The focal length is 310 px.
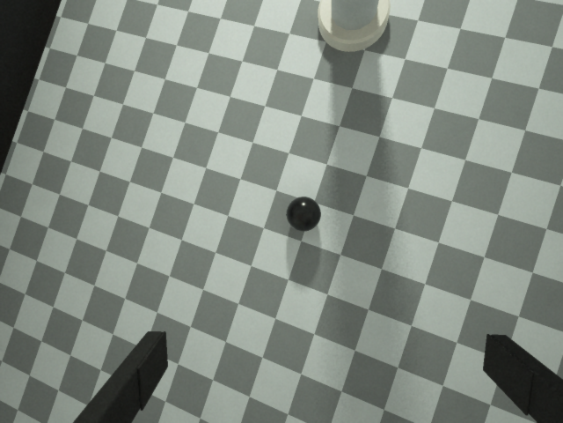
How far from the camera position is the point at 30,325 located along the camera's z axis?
0.454m

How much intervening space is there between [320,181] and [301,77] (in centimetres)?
14.4

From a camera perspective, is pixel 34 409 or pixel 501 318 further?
pixel 34 409

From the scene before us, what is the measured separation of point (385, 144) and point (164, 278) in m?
0.345

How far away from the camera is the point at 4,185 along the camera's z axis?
479 millimetres

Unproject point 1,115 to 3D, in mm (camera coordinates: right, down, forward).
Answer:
(-446, -153, 489)

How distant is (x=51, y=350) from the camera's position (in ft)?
1.461

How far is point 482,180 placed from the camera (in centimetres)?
36.6

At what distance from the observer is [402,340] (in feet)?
1.208

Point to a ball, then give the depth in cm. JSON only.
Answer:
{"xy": [303, 213], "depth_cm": 35.6}

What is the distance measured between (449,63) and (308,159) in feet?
0.690

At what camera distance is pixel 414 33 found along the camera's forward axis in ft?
1.285

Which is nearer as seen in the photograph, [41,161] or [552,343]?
[552,343]

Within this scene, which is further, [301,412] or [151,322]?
[151,322]

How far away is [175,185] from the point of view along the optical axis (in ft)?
1.416

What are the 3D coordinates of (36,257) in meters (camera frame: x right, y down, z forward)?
(-0.367, 0.069, 0.461)

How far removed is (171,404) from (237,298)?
0.168 meters

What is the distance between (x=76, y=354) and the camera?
1.437ft
